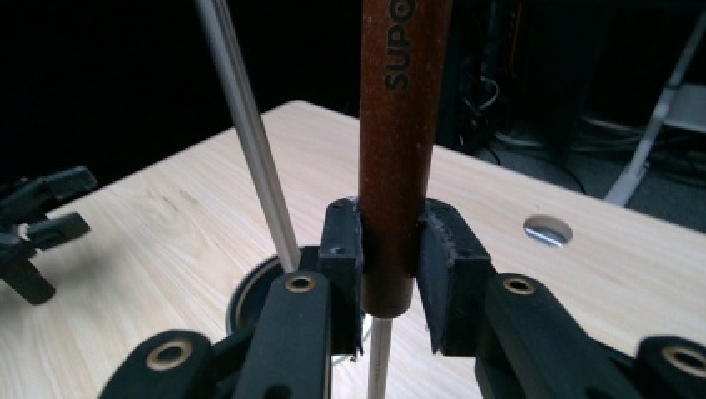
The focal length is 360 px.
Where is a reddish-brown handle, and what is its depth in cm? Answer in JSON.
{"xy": [405, 24], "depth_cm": 6.8}
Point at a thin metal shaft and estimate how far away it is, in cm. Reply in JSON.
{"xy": [278, 208], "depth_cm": 27.8}
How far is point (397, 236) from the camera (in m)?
0.091
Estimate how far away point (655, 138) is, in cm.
135.8
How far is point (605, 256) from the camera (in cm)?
35.4
